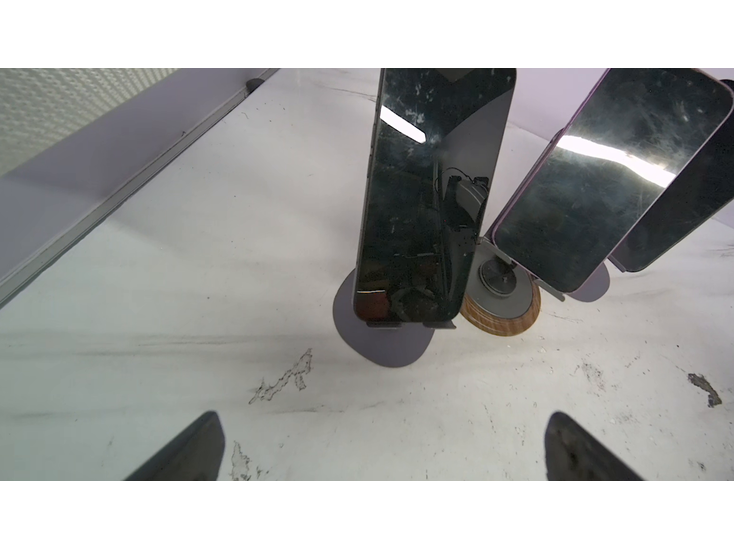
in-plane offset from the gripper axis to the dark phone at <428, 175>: Right 2.3 cm, up 4.3 cm
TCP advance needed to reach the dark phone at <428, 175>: 10.8 cm
